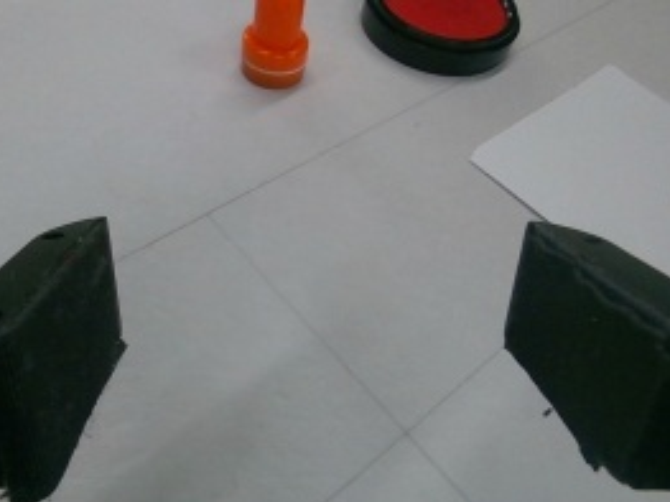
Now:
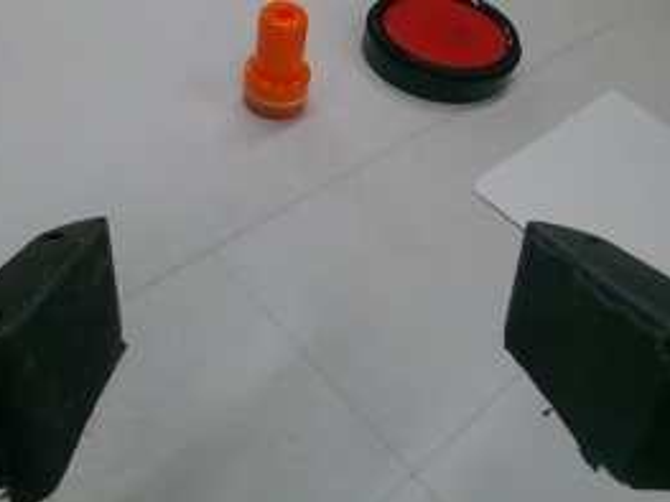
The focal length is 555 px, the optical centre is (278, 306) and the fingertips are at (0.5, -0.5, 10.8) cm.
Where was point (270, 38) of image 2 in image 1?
[268, 6]
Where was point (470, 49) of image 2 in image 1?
[469, 21]
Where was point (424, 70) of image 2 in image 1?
[423, 41]
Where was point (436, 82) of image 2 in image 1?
[435, 54]
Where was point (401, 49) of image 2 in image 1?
[399, 21]
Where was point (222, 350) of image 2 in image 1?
[218, 311]
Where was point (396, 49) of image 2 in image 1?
[394, 21]
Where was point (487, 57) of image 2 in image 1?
[487, 29]
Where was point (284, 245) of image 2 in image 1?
[280, 211]
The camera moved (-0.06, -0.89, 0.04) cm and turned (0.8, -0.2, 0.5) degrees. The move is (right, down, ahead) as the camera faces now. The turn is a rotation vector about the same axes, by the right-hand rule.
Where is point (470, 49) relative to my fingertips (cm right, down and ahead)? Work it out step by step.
In image 1: (469, 21)
Lens distortion: small, but there's too little parallax to triangulate reliably
Depth ~ 23.5 cm
Right of the camera = (x - centre x) * depth / focal length = (470 - 278) * 23.5 / 555 = 8.1 cm
Down from the camera = (y - centre y) * depth / focal length = (49 - 306) * 23.5 / 555 = -10.9 cm
From the fingertips = (right, down, depth) - fingertips = (8.1, -10.9, 23.5) - (0.5, -0.5, 10.8) = (7.6, -10.4, 12.7) cm
Between the fingers? no
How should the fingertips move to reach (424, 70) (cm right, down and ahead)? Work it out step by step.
In image 1: (423, 41)
Lens distortion: small
Without the rotation = (423, 41) rotated by (-0.8, 0.2, -0.5) degrees = (422, 49)
Disparity in y = 49 - 70 = -21 px
Pixels from centre = 49 - 306 = -257 px
Depth = (focal length * move down - pixels from centre * move ahead) / disparity = (555 * (-0.89) - (-257) * 0.04) / (-21) = (-493.95 - (-10.28)) / (-21) = -483.67 / (-21) = 23.0 cm
Right of the camera = (x - centre x) * depth / focal length = (424 - 278) * 23.0 / 555 = 6.1 cm
Down from the camera = (y - centre y) * depth / focal length = (70 - 306) * 23.0 / 555 = -9.8 cm
From the fingertips = (right, down, depth) - fingertips = (6.1, -9.8, 23.0) - (0.5, -0.5, 10.8) = (5.6, -9.3, 12.2) cm
Between the fingers? no
